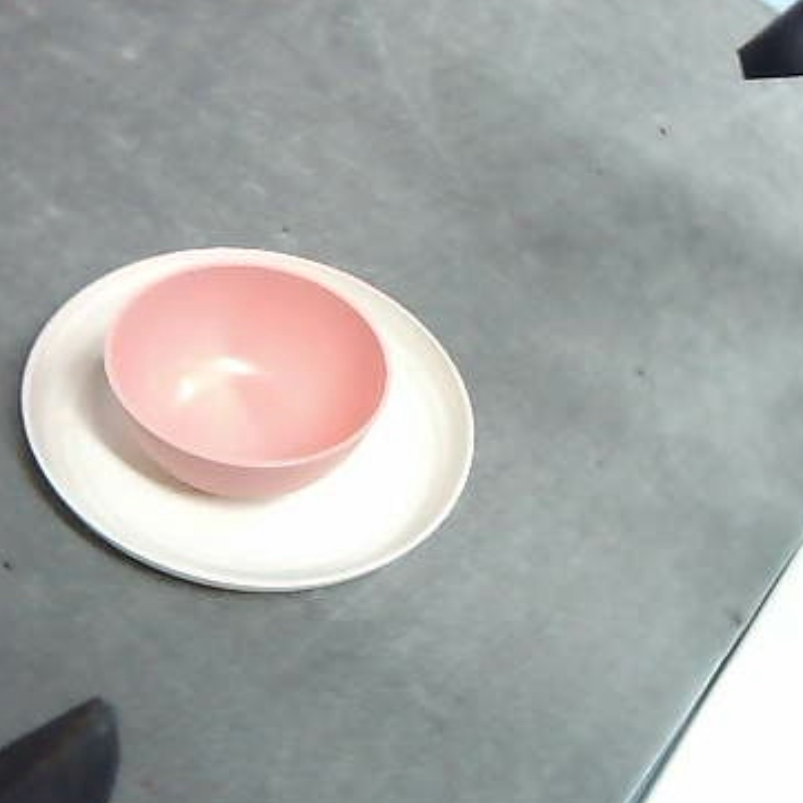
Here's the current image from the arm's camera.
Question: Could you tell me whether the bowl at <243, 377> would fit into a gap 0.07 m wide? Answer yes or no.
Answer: no

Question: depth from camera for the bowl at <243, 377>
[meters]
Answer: 0.49 m

